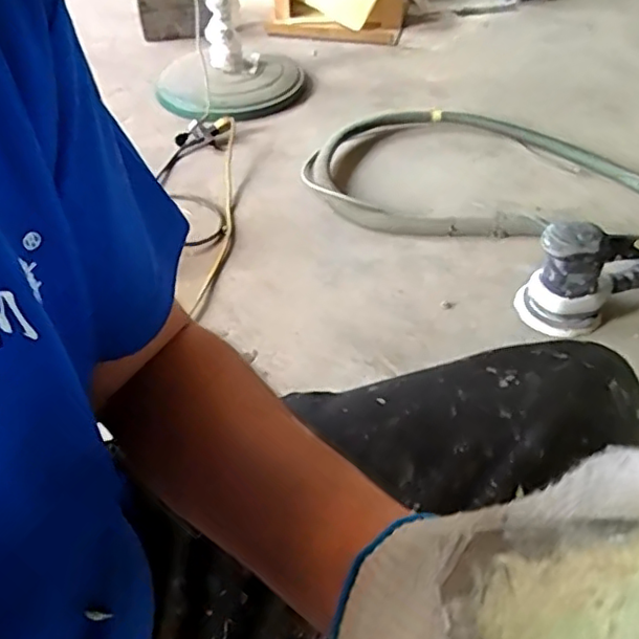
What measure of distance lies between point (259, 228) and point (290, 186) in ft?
0.532

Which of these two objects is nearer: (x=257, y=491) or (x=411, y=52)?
(x=257, y=491)

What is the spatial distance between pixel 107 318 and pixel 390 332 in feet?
2.901

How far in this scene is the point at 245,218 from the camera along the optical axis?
1.413m

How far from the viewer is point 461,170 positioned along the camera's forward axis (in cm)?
149.0

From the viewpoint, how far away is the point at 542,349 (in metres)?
0.427

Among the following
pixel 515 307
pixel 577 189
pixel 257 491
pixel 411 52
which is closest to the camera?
pixel 257 491

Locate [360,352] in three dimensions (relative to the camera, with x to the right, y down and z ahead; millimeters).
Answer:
(71, 57, 1094)

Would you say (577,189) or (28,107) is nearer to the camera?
(28,107)

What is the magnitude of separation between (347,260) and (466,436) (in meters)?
0.914

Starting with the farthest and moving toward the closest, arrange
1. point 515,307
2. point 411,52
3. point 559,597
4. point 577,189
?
point 411,52 > point 577,189 > point 515,307 > point 559,597

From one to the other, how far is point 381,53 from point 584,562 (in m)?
2.072

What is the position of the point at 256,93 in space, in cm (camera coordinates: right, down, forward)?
(-17.3, -61.1, 174.0)

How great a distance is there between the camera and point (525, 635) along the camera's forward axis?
0.564 feet

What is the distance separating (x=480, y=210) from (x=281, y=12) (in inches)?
46.00

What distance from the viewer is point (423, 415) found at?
0.407 m

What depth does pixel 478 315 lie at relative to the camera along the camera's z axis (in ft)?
3.828

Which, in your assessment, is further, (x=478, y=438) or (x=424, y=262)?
(x=424, y=262)

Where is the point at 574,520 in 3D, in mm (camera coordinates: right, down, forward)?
(69, 55, 174)

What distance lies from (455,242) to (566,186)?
364 millimetres

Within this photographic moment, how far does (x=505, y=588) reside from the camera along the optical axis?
17.7 centimetres

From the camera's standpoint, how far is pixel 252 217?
142.8 cm

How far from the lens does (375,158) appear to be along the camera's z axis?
1.569 m
